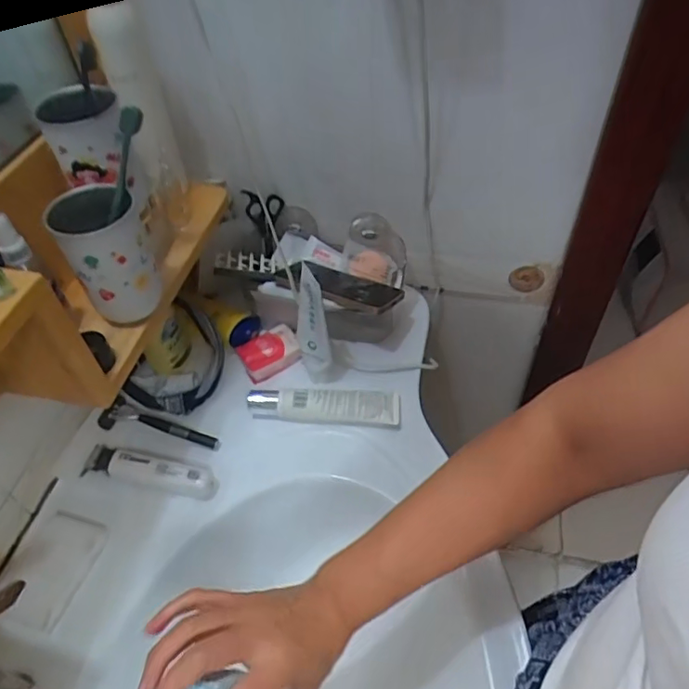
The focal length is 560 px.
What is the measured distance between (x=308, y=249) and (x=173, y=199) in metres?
0.22

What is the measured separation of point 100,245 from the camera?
1.559ft

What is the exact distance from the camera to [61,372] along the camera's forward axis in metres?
0.47

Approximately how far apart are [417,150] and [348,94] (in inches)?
5.83

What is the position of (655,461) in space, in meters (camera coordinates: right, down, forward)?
(0.197, 0.075, 0.355)

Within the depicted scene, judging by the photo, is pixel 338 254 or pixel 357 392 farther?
pixel 338 254

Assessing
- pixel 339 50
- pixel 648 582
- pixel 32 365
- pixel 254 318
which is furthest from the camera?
pixel 254 318

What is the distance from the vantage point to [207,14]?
64.7cm

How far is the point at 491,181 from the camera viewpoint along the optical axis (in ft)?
2.94

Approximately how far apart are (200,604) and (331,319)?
1.356ft

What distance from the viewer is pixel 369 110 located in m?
0.70

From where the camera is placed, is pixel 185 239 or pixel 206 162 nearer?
pixel 185 239

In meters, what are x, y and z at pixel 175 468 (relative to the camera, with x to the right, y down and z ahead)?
(-0.187, 0.137, 0.616)

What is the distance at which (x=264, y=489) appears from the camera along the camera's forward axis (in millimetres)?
650

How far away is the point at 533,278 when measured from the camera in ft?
2.55

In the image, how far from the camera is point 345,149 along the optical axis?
2.726 ft

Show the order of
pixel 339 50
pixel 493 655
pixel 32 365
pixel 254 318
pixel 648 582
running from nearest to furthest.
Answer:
pixel 648 582
pixel 32 365
pixel 493 655
pixel 339 50
pixel 254 318

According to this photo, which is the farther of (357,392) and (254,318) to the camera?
(254,318)

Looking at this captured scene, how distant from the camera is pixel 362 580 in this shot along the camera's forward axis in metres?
0.41

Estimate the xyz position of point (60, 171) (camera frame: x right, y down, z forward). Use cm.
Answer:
(-26.6, -16.2, 52.4)

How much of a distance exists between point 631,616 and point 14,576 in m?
0.56

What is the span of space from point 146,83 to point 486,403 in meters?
0.68

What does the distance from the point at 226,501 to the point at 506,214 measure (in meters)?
0.69
